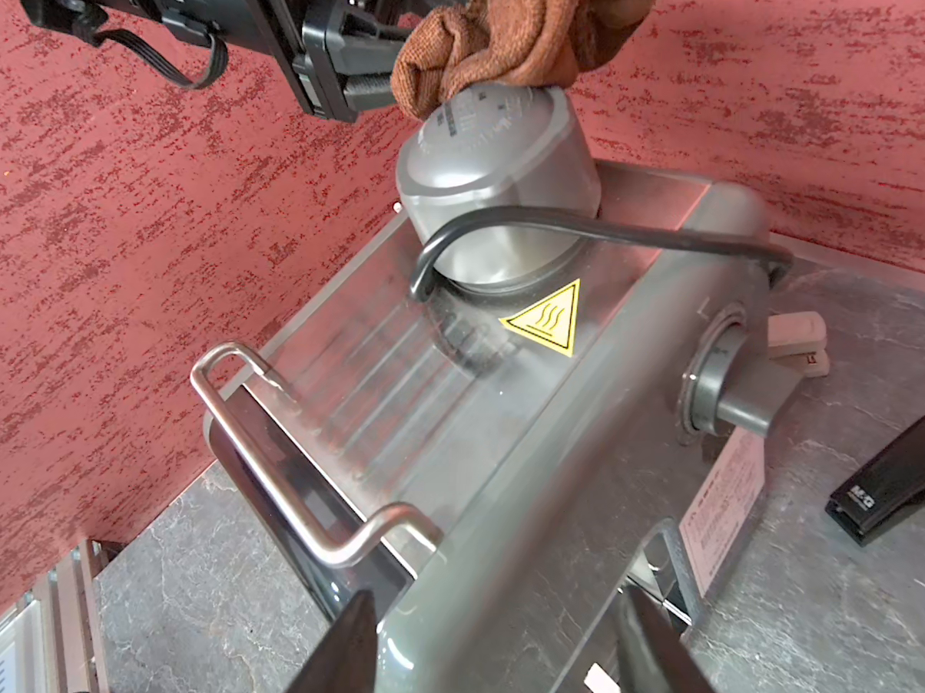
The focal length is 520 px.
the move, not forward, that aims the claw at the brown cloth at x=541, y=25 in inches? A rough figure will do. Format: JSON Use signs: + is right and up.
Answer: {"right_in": 1, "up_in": 4}
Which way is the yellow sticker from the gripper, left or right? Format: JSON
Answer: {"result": "right"}
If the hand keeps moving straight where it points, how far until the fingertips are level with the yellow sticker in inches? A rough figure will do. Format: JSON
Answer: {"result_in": 4}
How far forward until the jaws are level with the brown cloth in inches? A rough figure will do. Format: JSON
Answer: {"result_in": 6}
